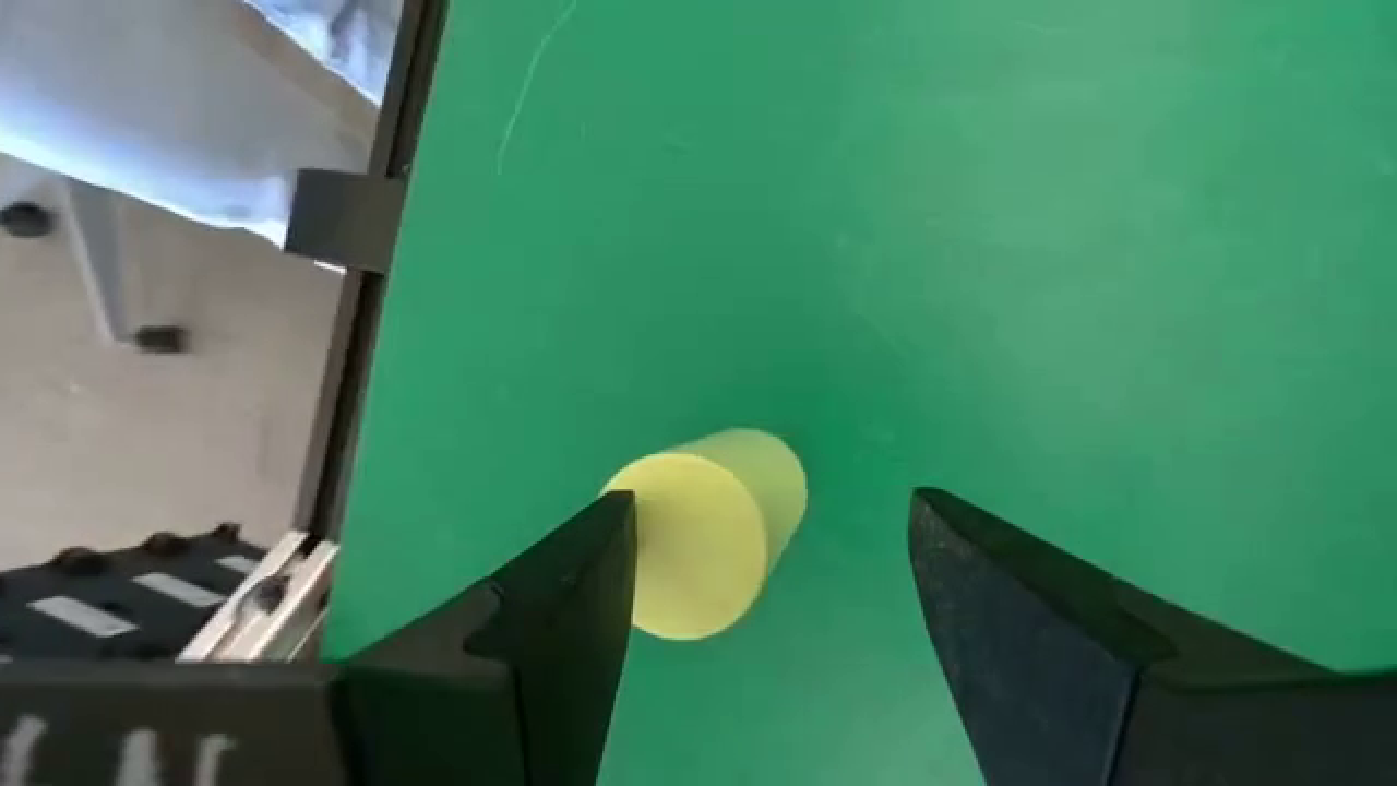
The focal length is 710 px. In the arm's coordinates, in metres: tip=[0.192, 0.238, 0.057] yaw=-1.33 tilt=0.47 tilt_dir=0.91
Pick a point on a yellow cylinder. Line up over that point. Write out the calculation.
Yellow cylinder: at (721, 487)
Where the gripper would land: (769, 516)
Error right in the picture ≈ -0.005 m
Error up in the picture ≈ 0.006 m
Picture right, in the arm's axes = (cos(yaw), sin(yaw)) = (cos(-1.33), sin(-1.33)) = (0.238, -0.971)
Picture up, in the arm's axes = (-sin(yaw), cos(yaw)) = (0.971, 0.238)
Move = error right * picture right + error up * picture up = -0.005 * (0.238, -0.971) + 0.006 * (0.971, 0.238) = (0.005, 0.006) m
Target = tip + move = (0.192, 0.238) + (0.005, 0.006) = (0.197, 0.244) m
Distance to move = sqrt(0.005^2 + 0.006^2) = 0.008 m
Already lined up (within 0.02 m)? 0.008 < 0.02, so yes
